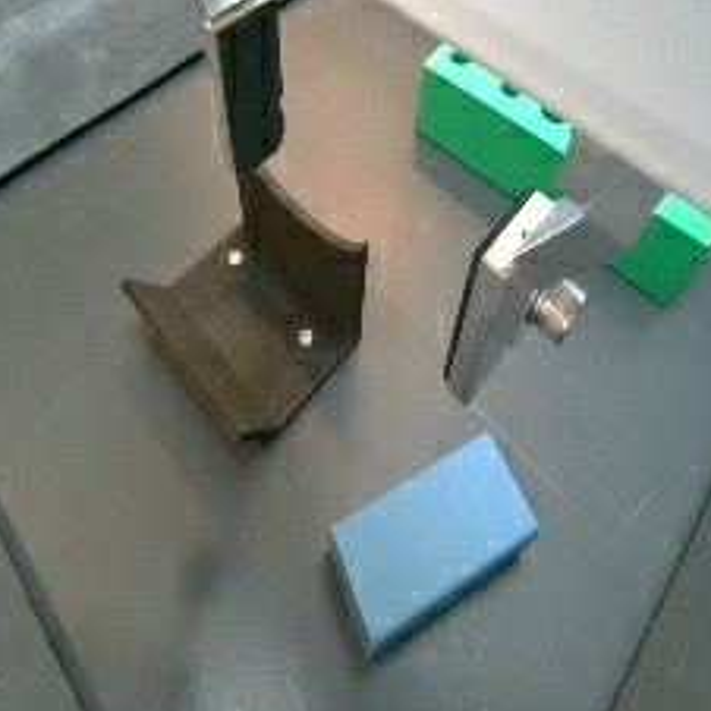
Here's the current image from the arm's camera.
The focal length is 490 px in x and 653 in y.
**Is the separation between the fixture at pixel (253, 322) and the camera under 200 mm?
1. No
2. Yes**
1

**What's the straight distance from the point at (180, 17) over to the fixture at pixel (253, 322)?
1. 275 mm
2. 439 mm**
1

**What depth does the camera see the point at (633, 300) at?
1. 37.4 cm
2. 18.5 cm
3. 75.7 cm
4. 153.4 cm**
1

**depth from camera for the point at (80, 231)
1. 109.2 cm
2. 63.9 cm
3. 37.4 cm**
3

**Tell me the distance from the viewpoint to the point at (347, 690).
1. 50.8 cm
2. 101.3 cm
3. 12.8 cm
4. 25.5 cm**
4

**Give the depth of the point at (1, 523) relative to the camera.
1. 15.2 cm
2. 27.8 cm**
2

